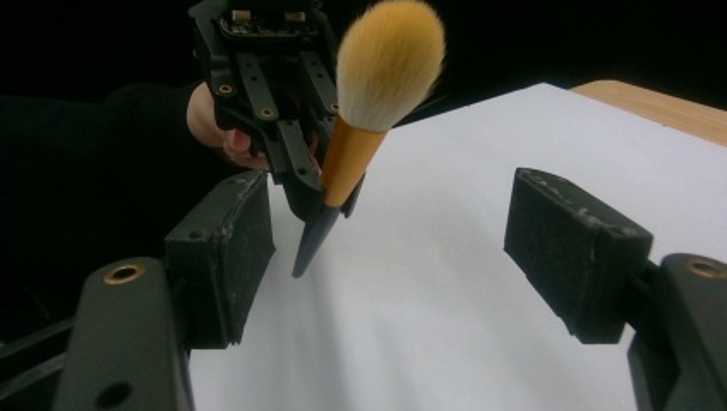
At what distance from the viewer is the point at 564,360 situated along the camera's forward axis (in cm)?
21.7

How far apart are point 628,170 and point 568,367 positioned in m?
0.224

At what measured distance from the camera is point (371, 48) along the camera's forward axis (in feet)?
0.265

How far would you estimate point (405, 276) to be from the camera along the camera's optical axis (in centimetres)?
29.9

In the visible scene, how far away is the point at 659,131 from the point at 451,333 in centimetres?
33.0

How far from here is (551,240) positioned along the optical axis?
0.084m

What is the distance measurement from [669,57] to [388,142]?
1164mm

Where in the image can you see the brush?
[355, 158]

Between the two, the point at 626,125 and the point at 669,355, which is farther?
the point at 626,125

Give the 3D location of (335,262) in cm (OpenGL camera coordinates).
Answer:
(-2.5, -5.1, -32.9)

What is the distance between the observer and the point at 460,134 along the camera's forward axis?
0.476m

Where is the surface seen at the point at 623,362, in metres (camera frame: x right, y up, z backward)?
(0.147, -0.089, -0.209)

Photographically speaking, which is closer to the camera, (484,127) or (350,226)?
(350,226)

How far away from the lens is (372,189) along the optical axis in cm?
41.6

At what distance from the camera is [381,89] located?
8.6 cm

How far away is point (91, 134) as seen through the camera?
0.899 feet

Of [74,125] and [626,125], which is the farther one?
[626,125]

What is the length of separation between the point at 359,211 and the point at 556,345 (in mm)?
216
